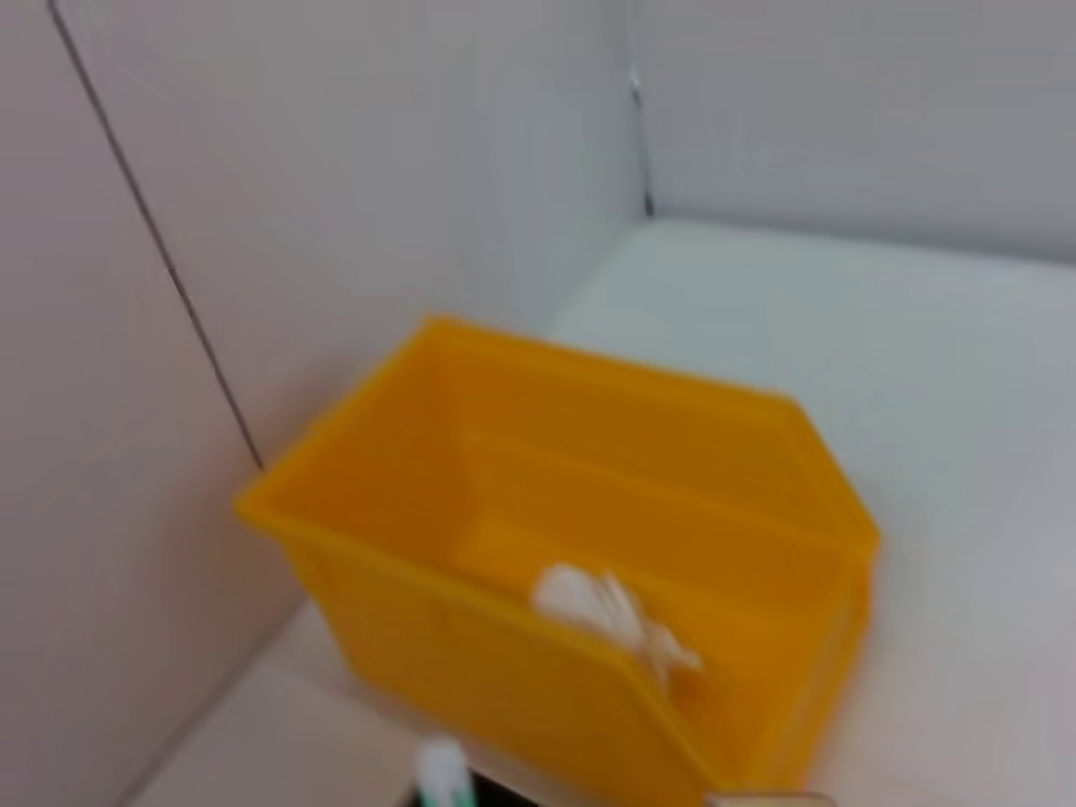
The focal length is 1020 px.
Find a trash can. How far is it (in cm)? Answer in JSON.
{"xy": [422, 506], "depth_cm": 49.4}
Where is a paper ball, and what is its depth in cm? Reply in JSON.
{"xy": [606, 611], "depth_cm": 43.7}
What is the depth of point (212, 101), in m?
0.420
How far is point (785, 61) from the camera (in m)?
0.655
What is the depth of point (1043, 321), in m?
0.589
